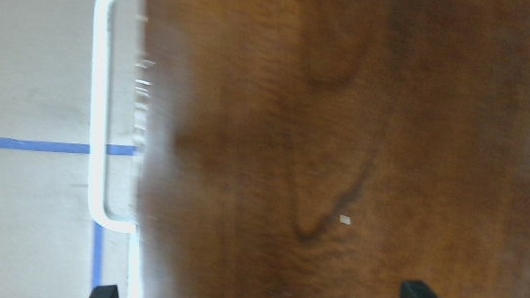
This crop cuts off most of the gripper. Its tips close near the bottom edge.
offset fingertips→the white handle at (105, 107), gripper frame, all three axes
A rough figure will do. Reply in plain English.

5 in left, 2 in up and 12 in forward to reach the white handle at (105, 107).

